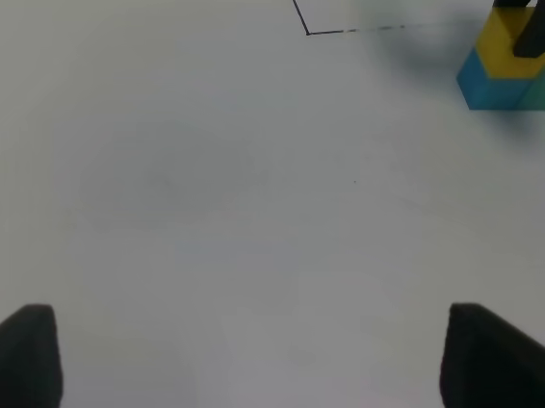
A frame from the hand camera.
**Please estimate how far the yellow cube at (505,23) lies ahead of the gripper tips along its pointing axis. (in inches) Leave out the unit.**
14.4

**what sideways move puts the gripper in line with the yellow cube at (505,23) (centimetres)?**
20.2 right

